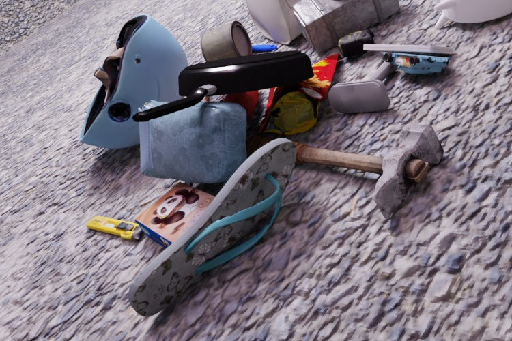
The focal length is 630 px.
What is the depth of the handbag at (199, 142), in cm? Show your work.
Edge pixels: (139, 142), (246, 142)
Actual size across the line of sight ≈ 15.3 cm
Size in the image = 246 - 139 = 107 px
Depth = focal length × actual size / size in the image = 630 × 15.3 / 107 = 90.1 cm
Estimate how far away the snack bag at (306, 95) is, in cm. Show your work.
Edge pixels: (259, 129), (339, 54)
Actual size across the line of sight ≈ 17.7 cm
Size in the image = √((339 - 259)² + (129 - 54)²) = 110 px
Depth = focal length × actual size / size in the image = 630 × 17.7 / 110 = 101.4 cm
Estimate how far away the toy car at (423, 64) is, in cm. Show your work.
Edge pixels: (390, 61), (447, 65)
Actual size across the line of sight ≈ 8.3 cm
Size in the image = √((447 - 390)² + (65 - 61)²) = 57 px
Depth = focal length × actual size / size in the image = 630 × 8.3 / 57 = 91.7 cm
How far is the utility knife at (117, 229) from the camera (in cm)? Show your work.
Edge pixels: (87, 222), (141, 234)
Actual size across the line of sight ≈ 8.5 cm
Size in the image = √((141 - 87)² + (234 - 222)²) = 55 px
Depth = focal length × actual size / size in the image = 630 × 8.5 / 55 = 97.4 cm
